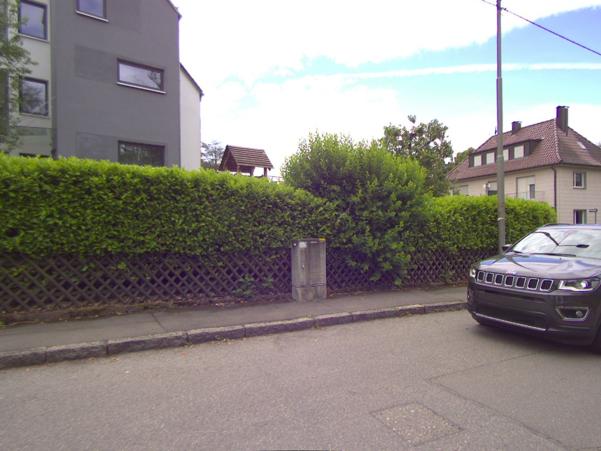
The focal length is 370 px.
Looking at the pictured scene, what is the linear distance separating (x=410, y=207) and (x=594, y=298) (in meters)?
4.11

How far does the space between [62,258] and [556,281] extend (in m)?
7.05

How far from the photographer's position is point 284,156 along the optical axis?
334 inches

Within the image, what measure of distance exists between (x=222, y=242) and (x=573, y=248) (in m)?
6.56

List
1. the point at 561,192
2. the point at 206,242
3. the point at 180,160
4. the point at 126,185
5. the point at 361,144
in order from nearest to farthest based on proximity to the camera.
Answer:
the point at 126,185 → the point at 206,242 → the point at 361,144 → the point at 180,160 → the point at 561,192

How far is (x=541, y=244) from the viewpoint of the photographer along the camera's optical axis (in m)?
6.74

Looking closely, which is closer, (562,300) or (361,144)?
(562,300)

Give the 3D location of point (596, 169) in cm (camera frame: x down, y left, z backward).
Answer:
(-430, -2354, -2951)

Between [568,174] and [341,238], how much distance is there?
2879 cm

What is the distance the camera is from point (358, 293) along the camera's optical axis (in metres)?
7.56

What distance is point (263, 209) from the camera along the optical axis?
7.14 m

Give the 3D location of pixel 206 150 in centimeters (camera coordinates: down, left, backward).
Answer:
(-1346, 1762, -6945)

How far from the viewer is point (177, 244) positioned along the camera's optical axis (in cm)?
631

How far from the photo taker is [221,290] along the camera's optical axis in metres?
6.67

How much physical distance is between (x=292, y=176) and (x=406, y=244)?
2.93m

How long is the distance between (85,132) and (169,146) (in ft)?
9.37

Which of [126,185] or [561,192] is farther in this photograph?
[561,192]

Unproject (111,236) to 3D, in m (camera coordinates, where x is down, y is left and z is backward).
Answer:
(0.17, 2.99, -5.85)

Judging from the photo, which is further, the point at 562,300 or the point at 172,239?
the point at 172,239

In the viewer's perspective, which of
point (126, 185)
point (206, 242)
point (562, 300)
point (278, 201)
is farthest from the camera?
point (278, 201)

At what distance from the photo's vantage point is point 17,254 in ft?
17.1

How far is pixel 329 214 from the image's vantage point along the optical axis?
25.3ft

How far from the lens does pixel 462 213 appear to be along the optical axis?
971 cm
